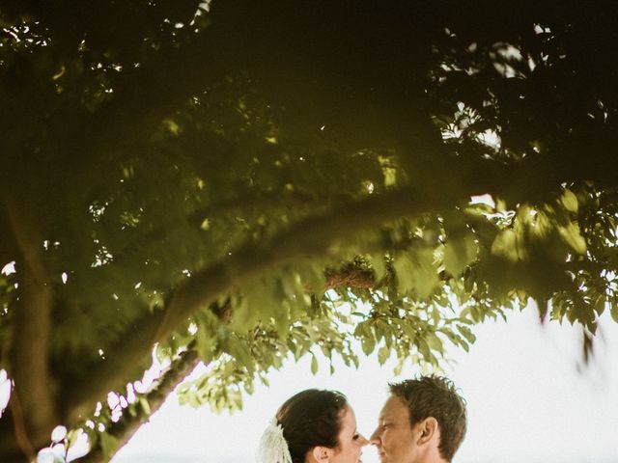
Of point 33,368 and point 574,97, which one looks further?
point 33,368

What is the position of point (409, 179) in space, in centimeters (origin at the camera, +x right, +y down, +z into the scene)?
(28, -14, 204)

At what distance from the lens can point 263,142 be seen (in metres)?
2.56

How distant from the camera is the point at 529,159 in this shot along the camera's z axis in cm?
213

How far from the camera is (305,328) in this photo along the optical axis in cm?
574

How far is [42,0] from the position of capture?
7.06 ft

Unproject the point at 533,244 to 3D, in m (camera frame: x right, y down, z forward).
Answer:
(0.67, 0.04, 2.19)

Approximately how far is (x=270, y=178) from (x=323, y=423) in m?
2.21

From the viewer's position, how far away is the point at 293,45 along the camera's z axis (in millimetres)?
1835

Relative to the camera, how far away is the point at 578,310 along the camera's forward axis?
1943mm

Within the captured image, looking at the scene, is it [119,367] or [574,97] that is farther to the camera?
[119,367]

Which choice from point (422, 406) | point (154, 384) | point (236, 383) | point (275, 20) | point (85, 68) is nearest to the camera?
point (275, 20)

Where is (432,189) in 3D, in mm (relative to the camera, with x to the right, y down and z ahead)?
(334, -114, 1984)

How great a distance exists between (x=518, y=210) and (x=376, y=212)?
435 millimetres

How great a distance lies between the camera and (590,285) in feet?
12.1

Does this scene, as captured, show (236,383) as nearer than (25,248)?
No

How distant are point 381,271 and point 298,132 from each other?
80cm

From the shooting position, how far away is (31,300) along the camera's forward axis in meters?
2.62

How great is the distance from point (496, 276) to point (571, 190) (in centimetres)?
45

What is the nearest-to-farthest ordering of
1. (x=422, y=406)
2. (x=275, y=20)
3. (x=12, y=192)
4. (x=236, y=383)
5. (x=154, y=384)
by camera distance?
(x=275, y=20) < (x=12, y=192) < (x=422, y=406) < (x=154, y=384) < (x=236, y=383)

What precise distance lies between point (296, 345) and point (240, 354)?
6.28 feet

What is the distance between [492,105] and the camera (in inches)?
88.1

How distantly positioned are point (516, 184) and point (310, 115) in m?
0.62
